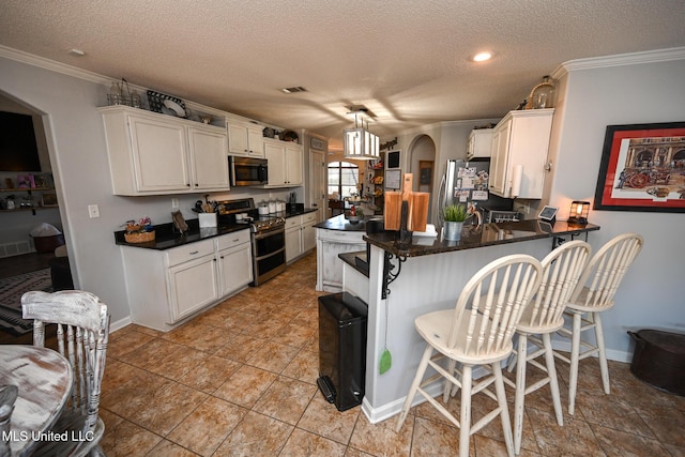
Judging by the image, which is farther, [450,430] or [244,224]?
[244,224]

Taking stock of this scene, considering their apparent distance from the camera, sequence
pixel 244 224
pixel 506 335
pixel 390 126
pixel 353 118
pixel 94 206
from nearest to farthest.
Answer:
pixel 506 335
pixel 94 206
pixel 244 224
pixel 353 118
pixel 390 126

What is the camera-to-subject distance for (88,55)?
2.04 metres

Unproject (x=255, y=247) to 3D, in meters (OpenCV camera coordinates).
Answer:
(-1.17, 0.26, 3.66)

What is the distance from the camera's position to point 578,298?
72.6 inches

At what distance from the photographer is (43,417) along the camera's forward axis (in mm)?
875

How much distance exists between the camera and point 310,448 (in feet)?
5.03

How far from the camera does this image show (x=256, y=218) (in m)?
4.26

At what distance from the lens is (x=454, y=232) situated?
1.49m

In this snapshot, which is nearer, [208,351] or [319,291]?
[208,351]

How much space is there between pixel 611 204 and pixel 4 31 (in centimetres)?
441

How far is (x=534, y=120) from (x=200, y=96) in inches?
135

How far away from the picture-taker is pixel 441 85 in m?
2.73

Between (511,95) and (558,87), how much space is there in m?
0.75

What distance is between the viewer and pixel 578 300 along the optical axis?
1.82 metres

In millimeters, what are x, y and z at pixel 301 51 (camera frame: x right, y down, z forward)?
(-300, -1287, 1989)

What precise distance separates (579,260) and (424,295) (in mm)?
835

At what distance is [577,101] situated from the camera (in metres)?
2.17

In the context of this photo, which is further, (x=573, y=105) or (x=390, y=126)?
(x=390, y=126)

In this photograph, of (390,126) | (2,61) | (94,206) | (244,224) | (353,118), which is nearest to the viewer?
(2,61)

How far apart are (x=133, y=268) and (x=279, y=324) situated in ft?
5.14

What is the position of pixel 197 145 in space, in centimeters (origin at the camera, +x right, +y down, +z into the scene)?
(-164, -95, 309)

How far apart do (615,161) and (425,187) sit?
3844mm
